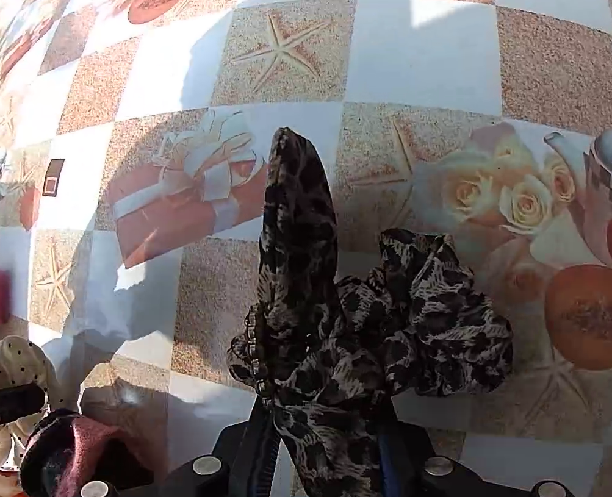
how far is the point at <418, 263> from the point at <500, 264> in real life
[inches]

1.2 in

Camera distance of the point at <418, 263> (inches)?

4.2 in

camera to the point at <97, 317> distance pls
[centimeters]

15.9 cm

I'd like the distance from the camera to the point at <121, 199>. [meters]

0.162 m

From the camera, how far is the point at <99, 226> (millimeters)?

165 mm

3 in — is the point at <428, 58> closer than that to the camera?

No

